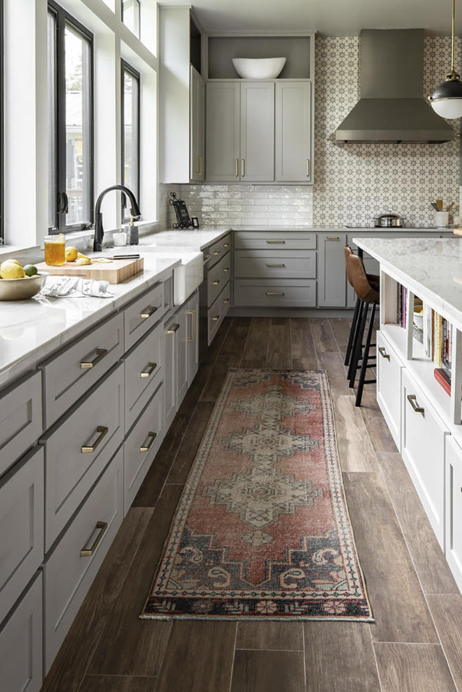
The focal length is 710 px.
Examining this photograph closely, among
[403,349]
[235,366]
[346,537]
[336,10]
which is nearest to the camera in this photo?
[346,537]

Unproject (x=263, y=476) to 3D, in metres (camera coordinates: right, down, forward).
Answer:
(0.14, 0.56, 3.05)

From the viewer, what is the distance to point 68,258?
9.75 feet

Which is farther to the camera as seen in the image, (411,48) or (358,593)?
(411,48)

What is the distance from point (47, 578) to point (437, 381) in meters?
1.53

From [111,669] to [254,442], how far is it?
180cm

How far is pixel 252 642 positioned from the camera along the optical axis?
1883mm

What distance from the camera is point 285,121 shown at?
23.0 feet

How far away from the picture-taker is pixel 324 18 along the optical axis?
6530mm

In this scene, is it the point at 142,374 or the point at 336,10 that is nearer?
the point at 142,374

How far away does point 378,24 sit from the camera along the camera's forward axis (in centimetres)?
676

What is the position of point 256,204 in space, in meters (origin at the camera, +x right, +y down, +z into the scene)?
(0.27, -1.50, 7.56)

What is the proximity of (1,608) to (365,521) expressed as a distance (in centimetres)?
156

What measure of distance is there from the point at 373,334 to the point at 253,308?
4.49 ft

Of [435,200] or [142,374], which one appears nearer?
[142,374]

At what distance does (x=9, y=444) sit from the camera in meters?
1.38

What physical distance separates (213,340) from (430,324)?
332 cm

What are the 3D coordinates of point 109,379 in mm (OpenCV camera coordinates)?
(-371, 101, 2209)

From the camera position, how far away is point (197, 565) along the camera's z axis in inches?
90.3

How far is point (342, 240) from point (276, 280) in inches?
30.0

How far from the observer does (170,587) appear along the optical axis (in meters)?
2.15

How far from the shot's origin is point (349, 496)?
2844 millimetres

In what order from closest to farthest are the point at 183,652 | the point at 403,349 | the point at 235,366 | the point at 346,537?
1. the point at 183,652
2. the point at 346,537
3. the point at 403,349
4. the point at 235,366
